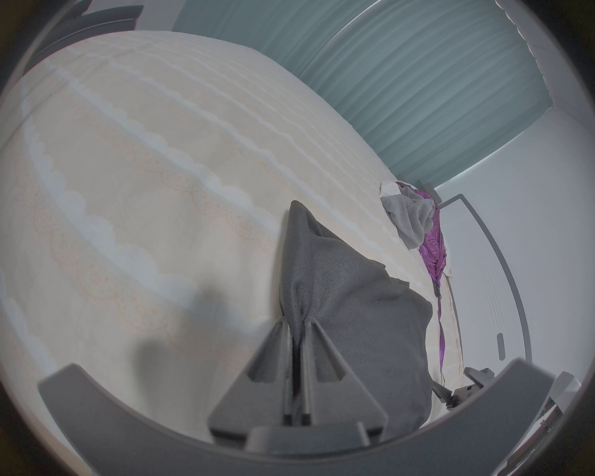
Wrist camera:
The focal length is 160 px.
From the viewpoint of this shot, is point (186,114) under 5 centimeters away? nope
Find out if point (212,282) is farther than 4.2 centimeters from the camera yep
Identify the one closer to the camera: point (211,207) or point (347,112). That would be point (211,207).
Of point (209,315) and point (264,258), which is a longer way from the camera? Point (264,258), by depth.
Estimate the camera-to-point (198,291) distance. Maybe 7.6 centimeters.
